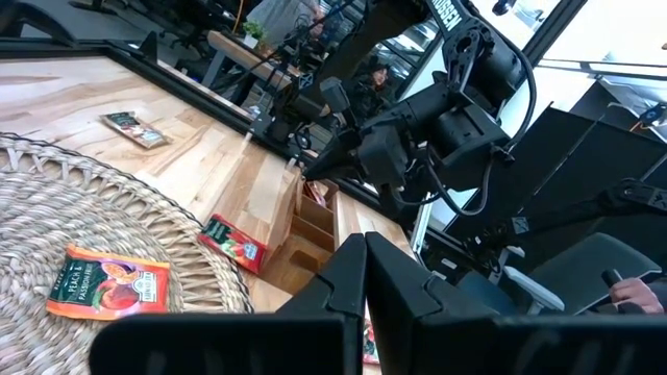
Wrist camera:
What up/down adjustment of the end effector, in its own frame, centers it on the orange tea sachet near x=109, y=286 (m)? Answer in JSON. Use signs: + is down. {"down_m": 0.096}
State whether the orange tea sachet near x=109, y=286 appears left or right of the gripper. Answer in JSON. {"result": "left"}
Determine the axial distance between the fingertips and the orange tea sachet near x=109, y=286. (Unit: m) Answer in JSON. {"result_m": 0.110}
